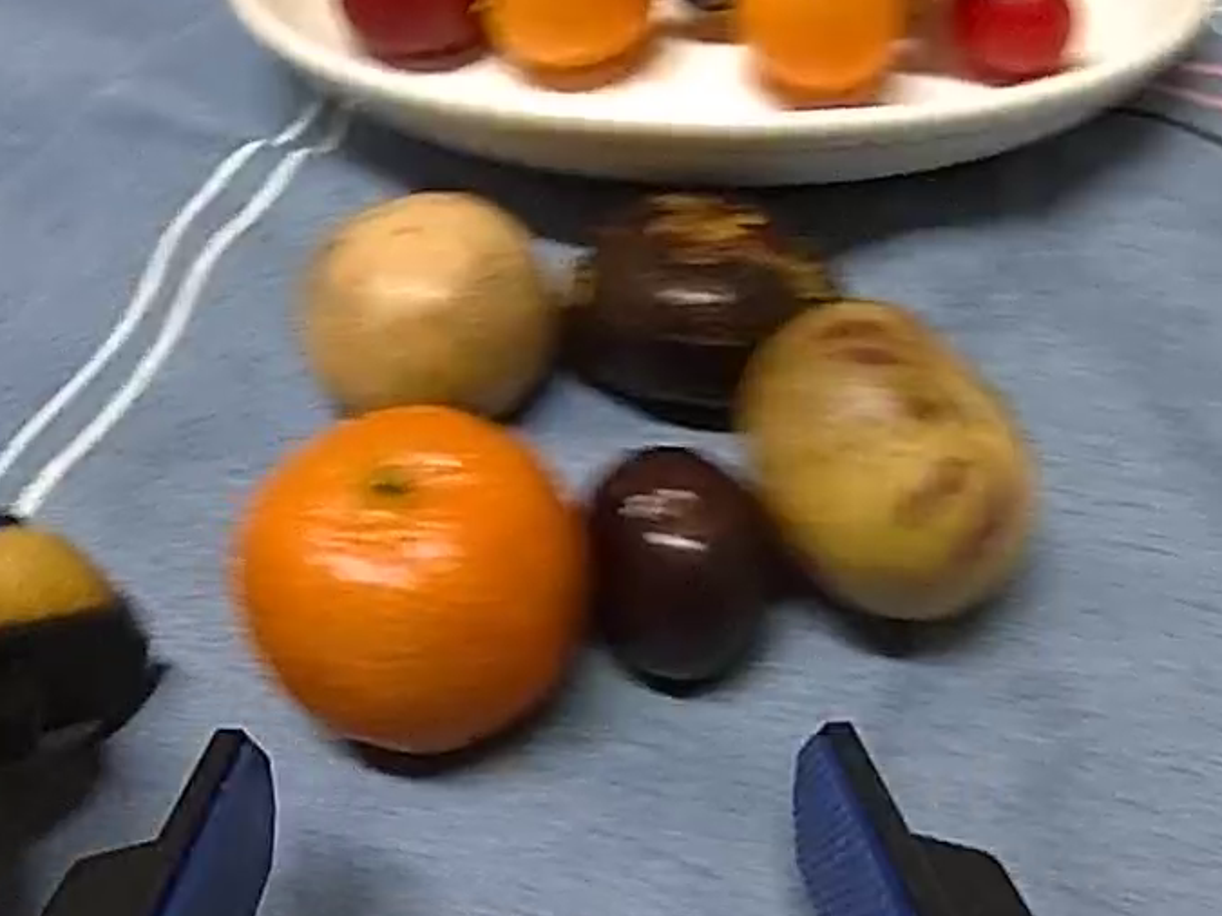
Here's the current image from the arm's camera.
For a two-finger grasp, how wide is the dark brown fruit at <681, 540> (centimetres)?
2.4 cm, roughly.
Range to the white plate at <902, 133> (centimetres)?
17.9 cm, roughly.
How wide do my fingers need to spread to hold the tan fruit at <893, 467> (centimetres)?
4.5 cm
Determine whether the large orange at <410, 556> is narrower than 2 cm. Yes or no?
No
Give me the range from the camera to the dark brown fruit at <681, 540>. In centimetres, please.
14.2 cm, roughly.
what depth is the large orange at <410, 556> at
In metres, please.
Close to 0.130 m.
